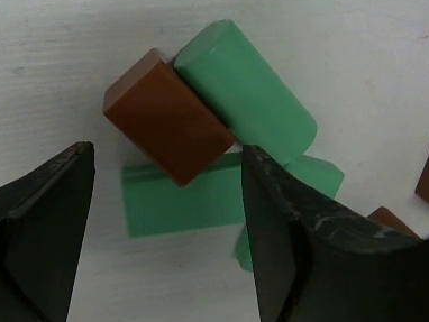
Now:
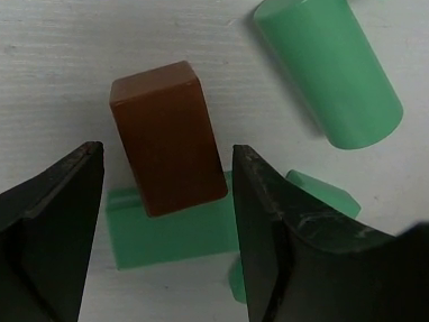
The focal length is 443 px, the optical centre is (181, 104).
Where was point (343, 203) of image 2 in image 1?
[329, 175]
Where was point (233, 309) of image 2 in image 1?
[242, 279]
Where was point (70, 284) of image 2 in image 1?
on the gripper
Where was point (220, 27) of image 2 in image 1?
[200, 29]
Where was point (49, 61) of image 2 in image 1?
[54, 76]
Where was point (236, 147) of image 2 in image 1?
on the gripper
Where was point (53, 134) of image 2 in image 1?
[64, 140]
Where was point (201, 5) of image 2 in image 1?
[181, 12]
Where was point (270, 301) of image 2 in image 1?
on the gripper
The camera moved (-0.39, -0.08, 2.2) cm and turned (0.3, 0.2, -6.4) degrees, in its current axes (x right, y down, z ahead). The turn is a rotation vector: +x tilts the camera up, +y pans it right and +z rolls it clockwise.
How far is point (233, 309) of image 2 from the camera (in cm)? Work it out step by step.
Match in image 1: (242, 279)
Lens distortion: small
With the camera's turn undone = (242, 279) rotated by (-0.3, -0.2, 6.4) degrees = (221, 287)
Parallax in y = 287 - 309 = -22 px
Pixels from centre = 287 - 104 = 183 px
Depth = (focal length * move down - pixels from centre * move ahead) / parallax = (443 * (-0.08) - 183 * 2.2) / (-22) = (-35.44 - 402.6) / (-22) = -438.04 / (-22) = 19.9 cm
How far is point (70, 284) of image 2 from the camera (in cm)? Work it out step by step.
Match in image 1: it moves with the camera, so can't triangulate
Depth ≈ 10.9 cm
